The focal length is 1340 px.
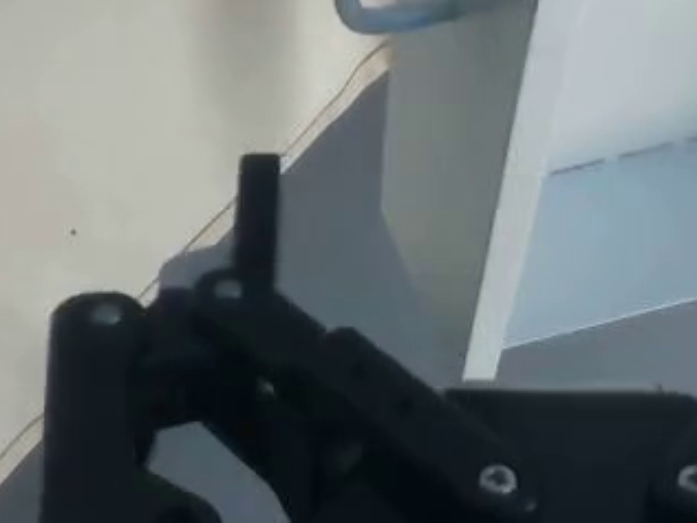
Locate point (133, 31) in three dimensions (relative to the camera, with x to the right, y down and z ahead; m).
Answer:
(-0.095, -0.101, 0.605)

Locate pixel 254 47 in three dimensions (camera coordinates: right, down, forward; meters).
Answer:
(-0.046, -0.103, 0.663)

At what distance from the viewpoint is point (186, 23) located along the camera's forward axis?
0.623 meters

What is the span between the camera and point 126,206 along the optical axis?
69.1 cm

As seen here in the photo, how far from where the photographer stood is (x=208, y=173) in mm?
715

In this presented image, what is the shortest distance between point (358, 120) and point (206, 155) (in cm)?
79.7

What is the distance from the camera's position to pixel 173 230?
0.732 metres

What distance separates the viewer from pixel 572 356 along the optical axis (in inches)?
52.68

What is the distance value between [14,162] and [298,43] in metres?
0.157

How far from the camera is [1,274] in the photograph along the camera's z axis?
663mm

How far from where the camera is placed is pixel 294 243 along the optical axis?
1488 millimetres

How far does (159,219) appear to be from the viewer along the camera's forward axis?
0.718 metres

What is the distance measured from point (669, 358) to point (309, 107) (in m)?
0.683

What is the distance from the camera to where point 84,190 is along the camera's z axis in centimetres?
66.1

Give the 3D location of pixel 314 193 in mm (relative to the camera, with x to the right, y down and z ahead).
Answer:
(-38, -75, 1492)
